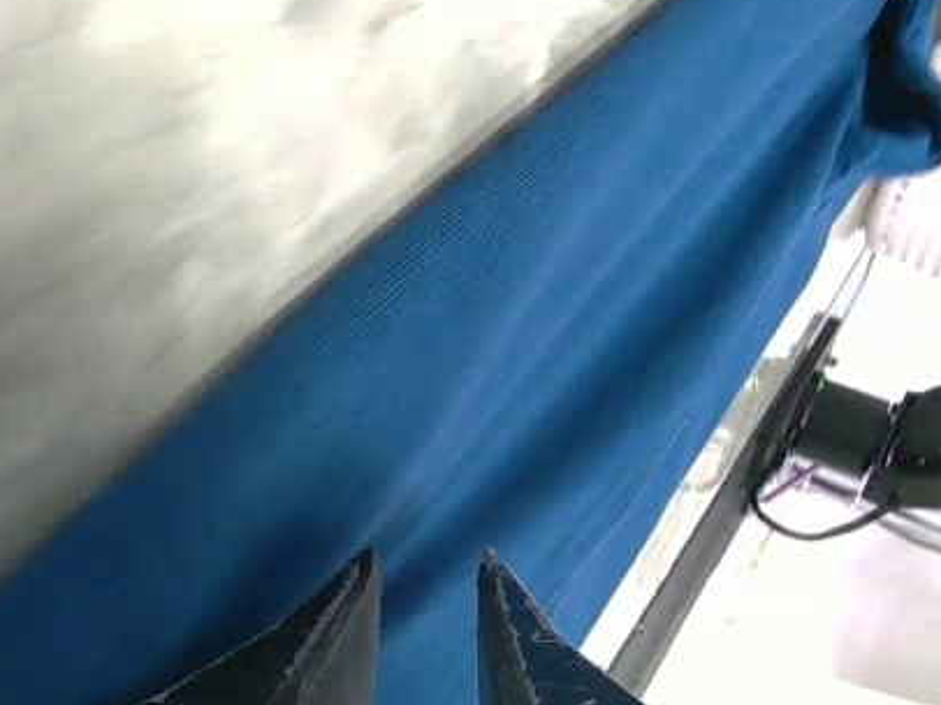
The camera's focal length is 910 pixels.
Is the blue cloth located at (511,379) on the gripper's right or left side?
right
Forward distance along the gripper's pointing direction, fingertips to the blue cloth located at (511,379)?
around 4.0 centimetres
